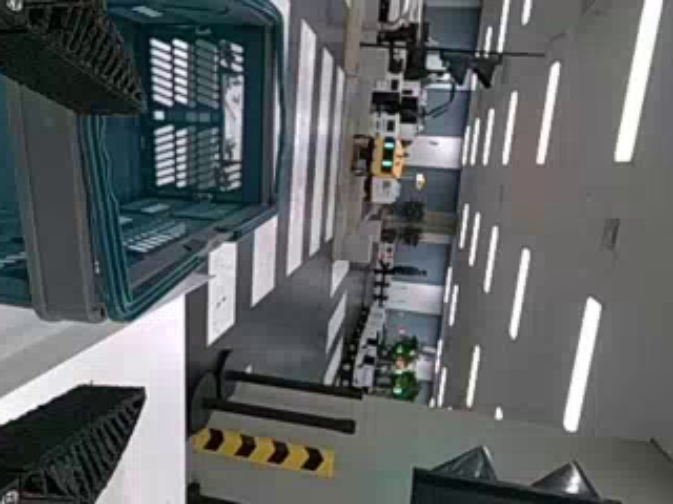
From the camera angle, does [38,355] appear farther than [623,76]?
No

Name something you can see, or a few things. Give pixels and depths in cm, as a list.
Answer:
- crate [62, 211]: 20.4 cm

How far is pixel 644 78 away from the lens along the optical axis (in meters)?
3.512

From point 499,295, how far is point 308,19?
536.0cm

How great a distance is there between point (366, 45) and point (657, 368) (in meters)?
5.045

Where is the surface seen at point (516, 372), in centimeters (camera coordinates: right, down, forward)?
(233.8, 158.1, 603.8)

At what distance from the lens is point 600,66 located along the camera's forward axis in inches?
174.71

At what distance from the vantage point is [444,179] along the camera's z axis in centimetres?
1247.4

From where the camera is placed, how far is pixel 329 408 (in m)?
2.990

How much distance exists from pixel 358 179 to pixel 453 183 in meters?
5.296

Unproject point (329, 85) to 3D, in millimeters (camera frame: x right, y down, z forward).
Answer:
(-89, -1901, 5164)

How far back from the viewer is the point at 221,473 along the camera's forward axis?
8.253 ft

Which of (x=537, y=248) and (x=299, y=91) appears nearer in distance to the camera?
(x=299, y=91)

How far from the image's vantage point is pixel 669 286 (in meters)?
2.927

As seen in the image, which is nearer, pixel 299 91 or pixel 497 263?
pixel 299 91

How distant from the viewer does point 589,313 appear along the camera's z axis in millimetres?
3990

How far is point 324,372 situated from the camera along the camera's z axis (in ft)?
23.679

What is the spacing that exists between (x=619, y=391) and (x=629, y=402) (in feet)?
0.554
